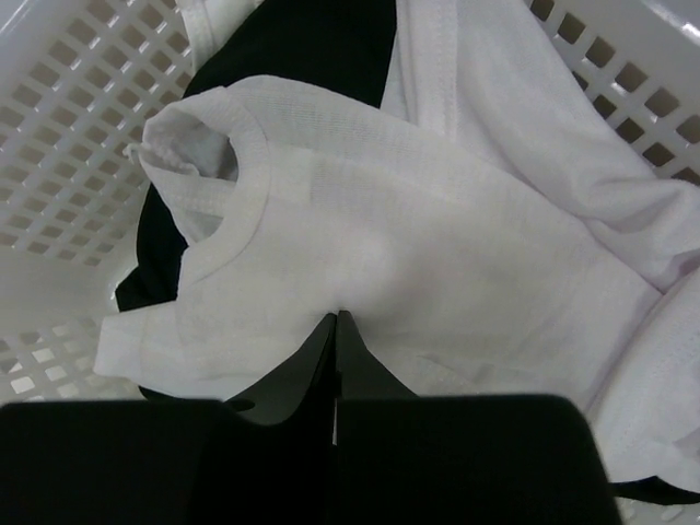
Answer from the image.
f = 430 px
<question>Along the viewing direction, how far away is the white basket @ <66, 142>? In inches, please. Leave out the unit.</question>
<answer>7</answer>
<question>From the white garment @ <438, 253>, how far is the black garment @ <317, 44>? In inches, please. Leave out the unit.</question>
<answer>3</answer>
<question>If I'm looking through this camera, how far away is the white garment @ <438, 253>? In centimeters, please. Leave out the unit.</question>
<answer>14</answer>
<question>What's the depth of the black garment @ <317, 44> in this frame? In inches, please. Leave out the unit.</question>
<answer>6</answer>
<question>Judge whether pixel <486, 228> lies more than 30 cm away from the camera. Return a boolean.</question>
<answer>False</answer>
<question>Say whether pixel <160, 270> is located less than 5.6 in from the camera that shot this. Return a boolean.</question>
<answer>False</answer>
